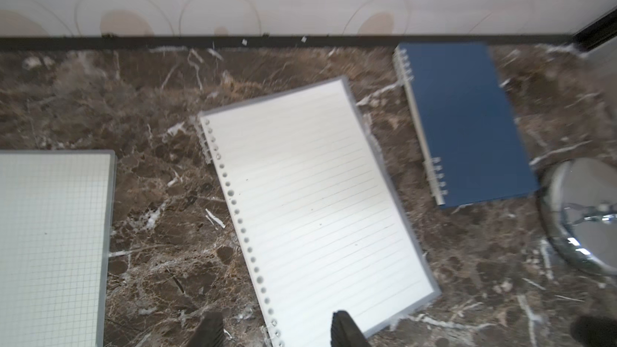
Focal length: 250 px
1. Which way, and how far, should the hand shift sideways to be centered on the small notebook located at (332, 250)? Write numbers in words.
Six centimetres right.
2. Should the end effector go left or right so it's aligned with the white notebook located at (17, 210)?
Left.
3. Need depth of the white notebook located at (17, 210) from the camera. Write numbers in words.
Twenty-two centimetres.
